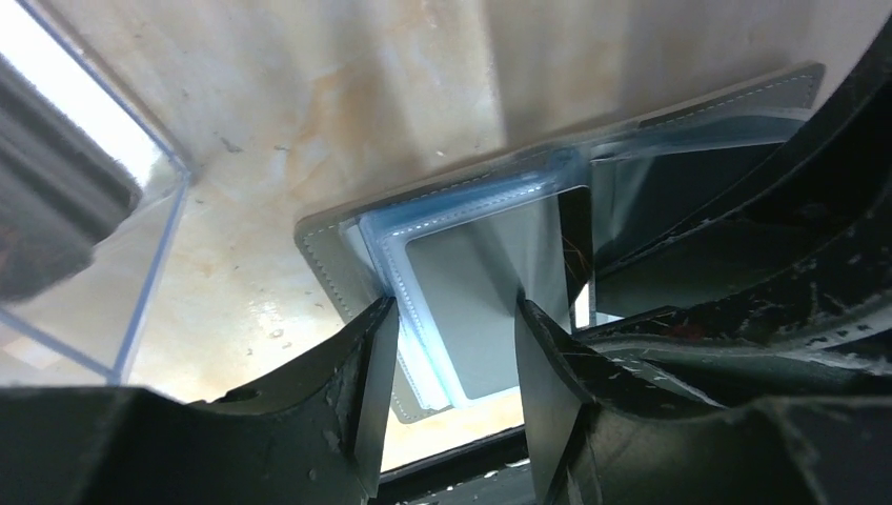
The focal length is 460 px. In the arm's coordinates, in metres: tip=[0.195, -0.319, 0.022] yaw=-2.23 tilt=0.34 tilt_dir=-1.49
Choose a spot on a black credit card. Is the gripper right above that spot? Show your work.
Black credit card: at (576, 247)
Spot straight below the gripper: (453, 311)
Gap right in the picture ≈ 0.039 m
Gap up in the picture ≈ 0.021 m
Picture right, in the arm's axes = (cos(yaw), sin(yaw)) = (cos(-2.23), sin(-2.23)) = (-0.612, -0.790)
Picture up, in the arm's axes = (-sin(yaw), cos(yaw)) = (0.790, -0.612)
Move = gap right × picture right + gap up × picture up = 0.039 × (-0.612, -0.790) + 0.021 × (0.790, -0.612) = (-0.007, -0.044) m
Goal = tip + move = (0.195, -0.319) + (-0.007, -0.044) = (0.188, -0.363) m
Distance to move = √((-0.007)² + (-0.044)²) = 0.045 m
Lined up (within 0.02 m)? 0.045 ≥ 0.02, so no
